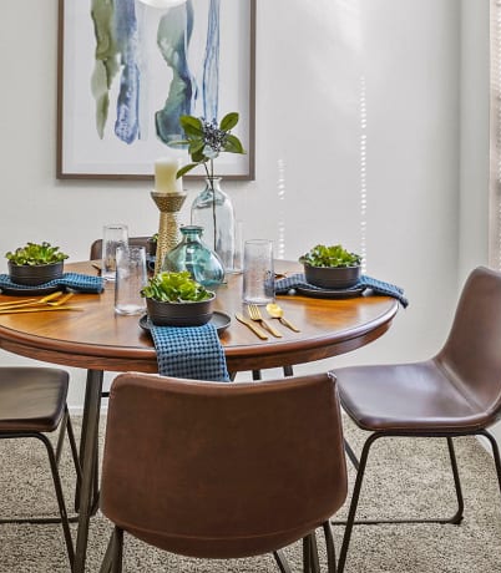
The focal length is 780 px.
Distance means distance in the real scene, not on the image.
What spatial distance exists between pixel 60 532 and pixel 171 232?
1005 mm

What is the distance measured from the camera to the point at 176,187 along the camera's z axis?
2.17 m

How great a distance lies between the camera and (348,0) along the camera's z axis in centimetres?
330

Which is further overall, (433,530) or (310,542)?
(433,530)

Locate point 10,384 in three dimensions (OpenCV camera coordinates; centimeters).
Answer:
(-70, 28, 228)

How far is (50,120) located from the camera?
3.33 meters

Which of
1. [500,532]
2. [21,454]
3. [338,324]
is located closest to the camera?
[338,324]

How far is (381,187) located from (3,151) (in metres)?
1.67

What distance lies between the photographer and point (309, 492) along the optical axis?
1.49m

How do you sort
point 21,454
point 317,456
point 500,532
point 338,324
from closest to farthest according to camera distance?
point 317,456 < point 338,324 < point 500,532 < point 21,454

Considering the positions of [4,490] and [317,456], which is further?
[4,490]

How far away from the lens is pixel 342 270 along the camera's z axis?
2198mm

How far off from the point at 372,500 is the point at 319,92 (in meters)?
1.69

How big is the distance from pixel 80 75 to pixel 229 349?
2019mm

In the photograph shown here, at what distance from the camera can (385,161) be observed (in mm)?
3428

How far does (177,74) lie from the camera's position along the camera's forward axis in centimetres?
329

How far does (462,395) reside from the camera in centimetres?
227

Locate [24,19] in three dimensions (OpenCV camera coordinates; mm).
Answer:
(-978, -1155, 3249)

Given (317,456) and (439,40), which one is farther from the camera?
(439,40)

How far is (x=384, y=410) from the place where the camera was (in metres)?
2.12

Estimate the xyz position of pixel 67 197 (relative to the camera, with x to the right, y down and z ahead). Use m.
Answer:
(-0.81, -0.39, 3.39)

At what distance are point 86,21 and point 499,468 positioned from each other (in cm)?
238

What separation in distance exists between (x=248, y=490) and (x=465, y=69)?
246cm
